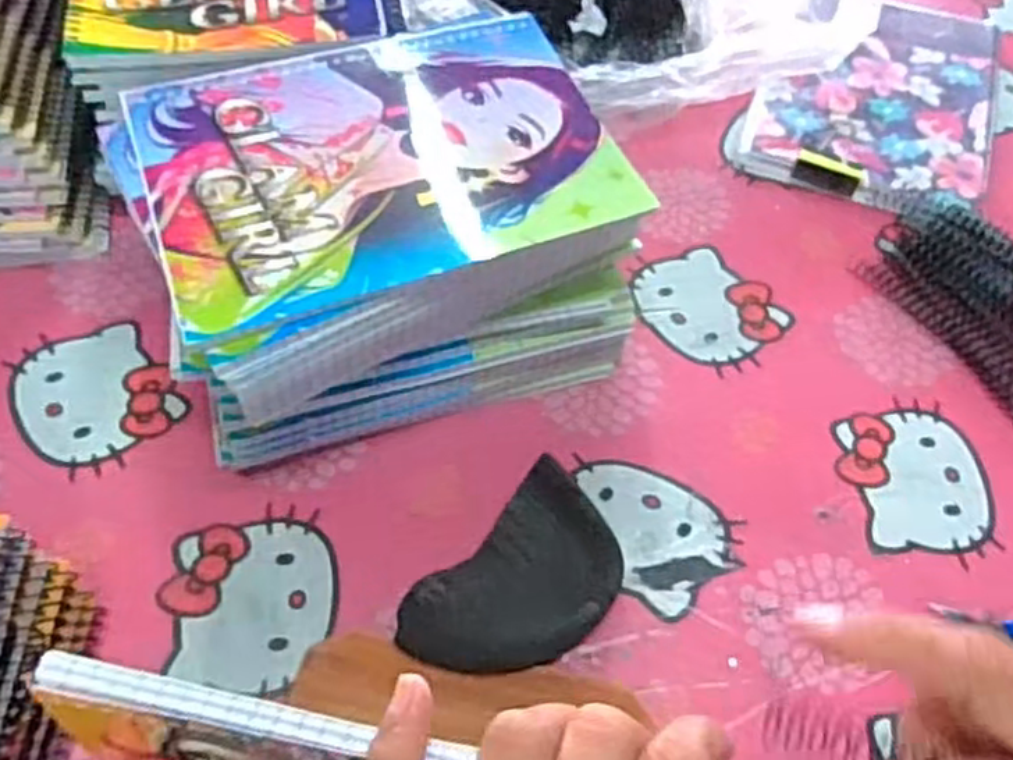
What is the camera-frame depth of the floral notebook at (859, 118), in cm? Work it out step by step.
Edge pixels: (725, 136), (992, 136)
Physical span across the line of sight ≈ 18.3 cm
Span in pixels = 992 − 725 = 267 px
Focal length ≈ 950 px
Distance = focal length × physical span / span in pixels = 950 × 18.3 / 267 = 65.1 cm
